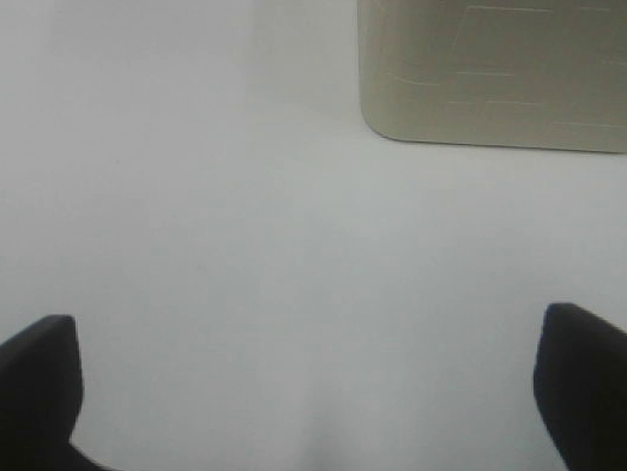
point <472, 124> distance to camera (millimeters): 393
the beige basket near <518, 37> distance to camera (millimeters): 320
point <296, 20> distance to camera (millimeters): 489
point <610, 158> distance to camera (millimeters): 420
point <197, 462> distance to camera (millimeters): 315
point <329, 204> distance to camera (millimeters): 397
